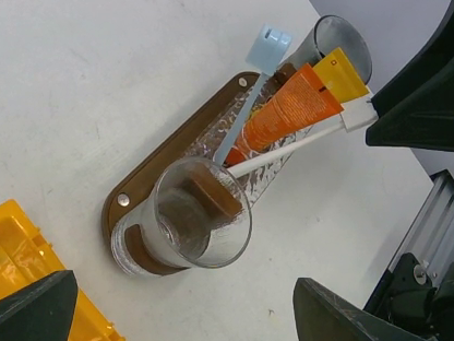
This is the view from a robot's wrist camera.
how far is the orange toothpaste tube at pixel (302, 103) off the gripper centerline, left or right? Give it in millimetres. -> 86 millimetres to the right.
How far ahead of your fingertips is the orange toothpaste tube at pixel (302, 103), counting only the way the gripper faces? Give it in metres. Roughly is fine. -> 0.22 metres ahead.
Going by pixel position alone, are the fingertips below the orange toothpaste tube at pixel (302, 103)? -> Yes.
